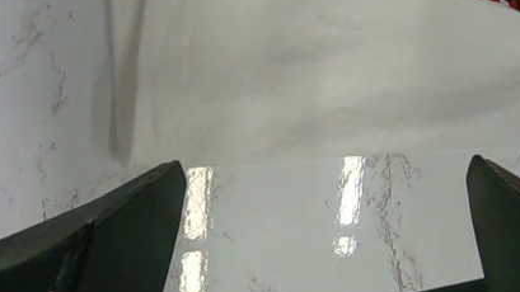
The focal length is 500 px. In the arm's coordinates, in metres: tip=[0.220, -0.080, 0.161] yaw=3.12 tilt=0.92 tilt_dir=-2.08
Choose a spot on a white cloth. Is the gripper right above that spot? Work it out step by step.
White cloth: at (309, 48)
Where the gripper would land: (185, 119)
Error right in the picture ≈ 0.079 m
Error up in the picture ≈ 0.039 m
Picture right, in the arm's axes = (cos(yaw), sin(yaw)) = (cos(3.12), sin(3.12)) = (-1.000, 0.022)
Picture up, in the arm's axes = (-sin(yaw), cos(yaw)) = (-0.022, -1.000)
Move = error right × picture right + error up × picture up = 0.079 × (-1.000, 0.022) + 0.039 × (-0.022, -1.000) = (-0.080, -0.037) m
Goal = tip + move = (0.220, -0.080) + (-0.080, -0.037) = (0.140, -0.117) m
Length of the move = √((-0.080)² + (-0.037)²) = 0.088 m
Lined up (within 0.02 m)? 0.088 ≥ 0.02, so no
